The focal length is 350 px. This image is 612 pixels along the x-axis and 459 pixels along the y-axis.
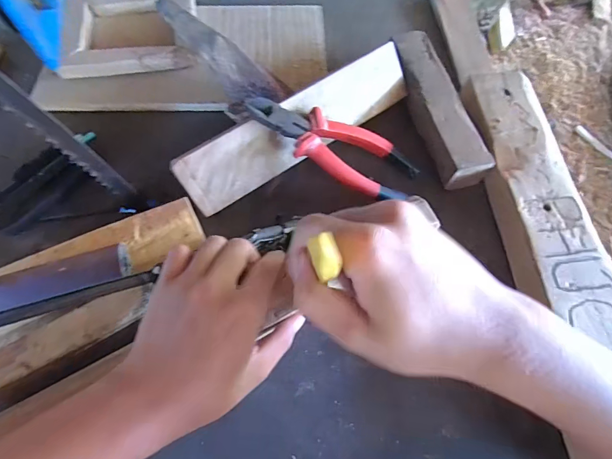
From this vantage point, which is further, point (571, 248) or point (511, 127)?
point (511, 127)

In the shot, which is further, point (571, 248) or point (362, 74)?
point (362, 74)

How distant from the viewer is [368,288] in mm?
167

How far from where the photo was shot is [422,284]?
0.166 m

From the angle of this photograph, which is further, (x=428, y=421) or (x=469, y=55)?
(x=469, y=55)

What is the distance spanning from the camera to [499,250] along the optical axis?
35.5 centimetres

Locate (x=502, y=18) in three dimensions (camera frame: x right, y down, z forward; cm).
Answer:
(80.5, -87.2, 147.6)

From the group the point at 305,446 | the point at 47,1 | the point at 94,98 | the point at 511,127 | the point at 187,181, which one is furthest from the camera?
the point at 94,98

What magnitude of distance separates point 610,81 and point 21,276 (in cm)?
197.9

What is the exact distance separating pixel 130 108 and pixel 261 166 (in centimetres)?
18.2

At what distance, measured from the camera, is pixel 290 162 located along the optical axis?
348 millimetres

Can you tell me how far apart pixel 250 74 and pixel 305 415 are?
34.2 cm

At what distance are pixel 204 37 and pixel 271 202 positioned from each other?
20.5 centimetres

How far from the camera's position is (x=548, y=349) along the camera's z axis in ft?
0.568

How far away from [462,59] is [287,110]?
10.30 inches

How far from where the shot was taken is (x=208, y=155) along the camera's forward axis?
12.36 inches

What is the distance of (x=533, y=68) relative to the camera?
146.7 centimetres

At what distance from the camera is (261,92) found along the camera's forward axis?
37.6 centimetres

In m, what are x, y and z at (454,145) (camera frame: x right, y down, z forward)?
(0.146, -0.083, 0.351)

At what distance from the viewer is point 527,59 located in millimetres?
1460

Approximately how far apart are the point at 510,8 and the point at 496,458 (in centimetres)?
180.2

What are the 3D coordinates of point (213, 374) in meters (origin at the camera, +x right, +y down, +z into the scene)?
(-0.057, 0.087, 0.205)

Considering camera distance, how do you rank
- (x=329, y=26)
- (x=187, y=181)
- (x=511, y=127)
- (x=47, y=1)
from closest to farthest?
(x=47, y=1), (x=187, y=181), (x=511, y=127), (x=329, y=26)
